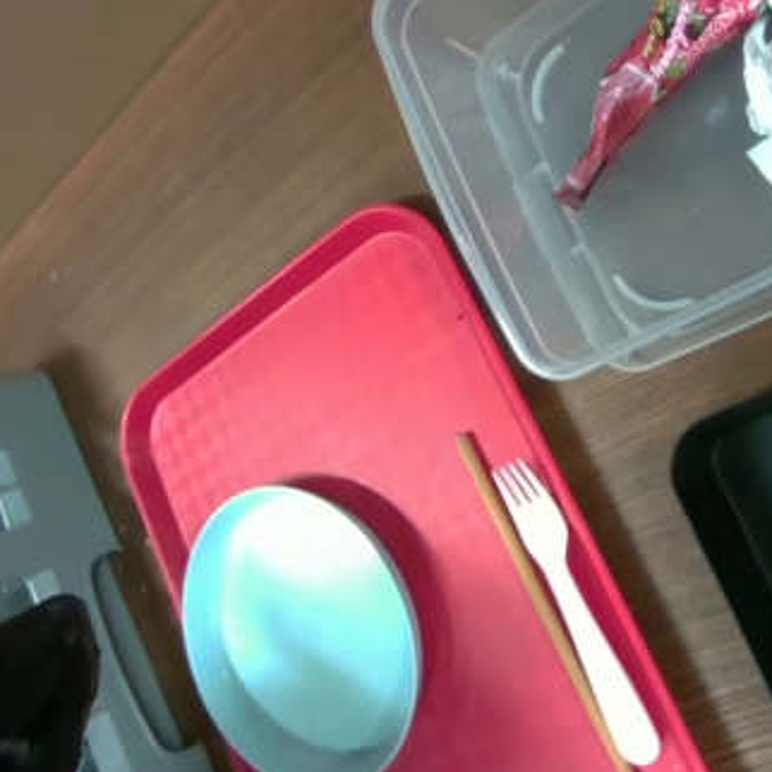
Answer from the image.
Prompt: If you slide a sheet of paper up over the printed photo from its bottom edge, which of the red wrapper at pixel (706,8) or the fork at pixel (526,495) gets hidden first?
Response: The fork

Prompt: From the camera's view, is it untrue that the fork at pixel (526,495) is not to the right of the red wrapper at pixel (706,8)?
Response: No

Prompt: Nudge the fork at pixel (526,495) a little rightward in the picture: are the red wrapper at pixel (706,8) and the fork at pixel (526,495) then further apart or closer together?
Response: Closer together

